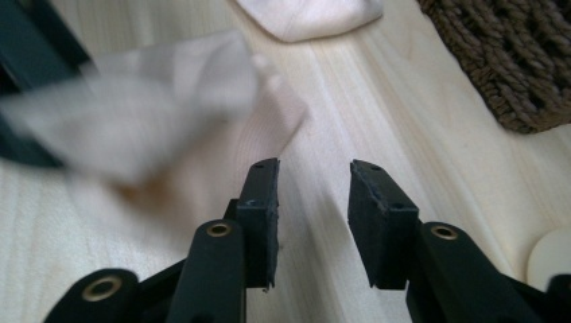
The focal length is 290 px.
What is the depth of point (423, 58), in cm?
15.2
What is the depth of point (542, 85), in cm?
11.8
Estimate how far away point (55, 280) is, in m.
0.098
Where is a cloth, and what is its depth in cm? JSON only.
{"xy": [298, 20], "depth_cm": 14.4}
